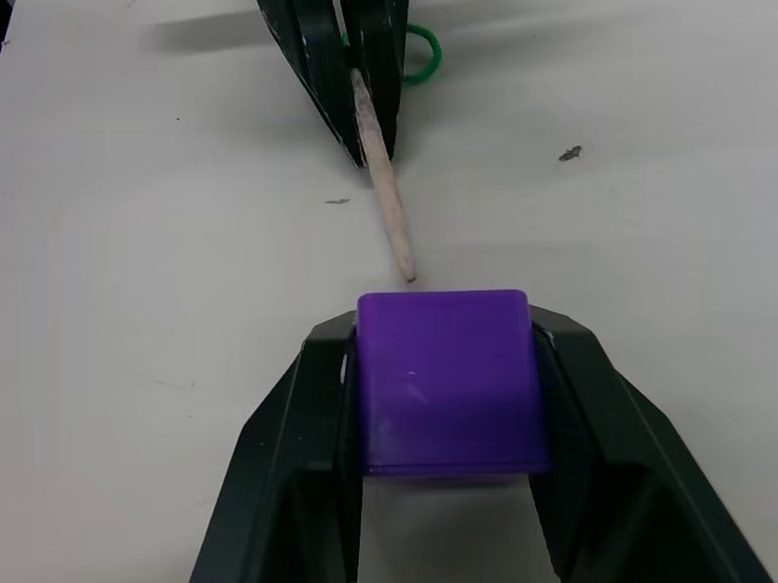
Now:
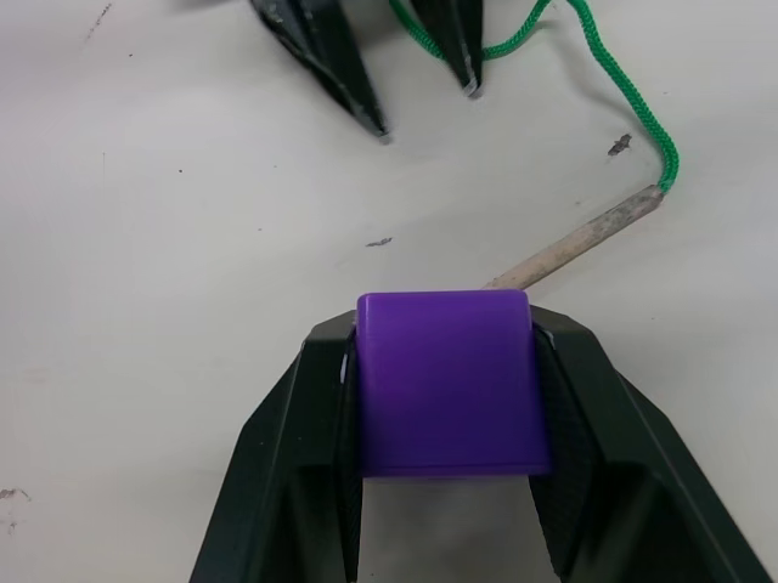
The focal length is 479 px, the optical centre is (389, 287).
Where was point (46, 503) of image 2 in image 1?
out of view
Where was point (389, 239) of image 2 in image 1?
[349, 202]
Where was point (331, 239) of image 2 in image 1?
[297, 195]
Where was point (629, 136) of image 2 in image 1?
[579, 148]
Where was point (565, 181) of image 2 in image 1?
[517, 177]
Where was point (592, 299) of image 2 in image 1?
[522, 277]
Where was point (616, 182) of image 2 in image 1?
[563, 185]
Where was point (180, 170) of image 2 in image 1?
[178, 120]
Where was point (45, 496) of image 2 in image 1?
out of view
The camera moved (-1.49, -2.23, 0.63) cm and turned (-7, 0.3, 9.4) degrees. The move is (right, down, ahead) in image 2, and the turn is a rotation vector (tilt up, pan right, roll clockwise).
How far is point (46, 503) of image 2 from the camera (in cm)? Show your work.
In image 1: out of view, so can't triangulate
Depth ≈ 9.8 cm
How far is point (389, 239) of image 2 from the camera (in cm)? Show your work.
In image 1: (349, 202)
Lens distortion: small
With the camera's turn undone = (349, 202) rotated by (7, -0.3, -9.4) degrees = (327, 148)
Parallax in y = 148 − 239 = -91 px
Pixels from centre = 148 − 287 = -139 px
Depth = (focal length × move down − pixels from centre × move ahead) ÷ parallax = (479 × (-2.23) − (-139) × 0.63) ÷ (-91) = (-1068.17 − (-87.57)) ÷ (-91) = -980.6 ÷ (-91) = 10.8 cm
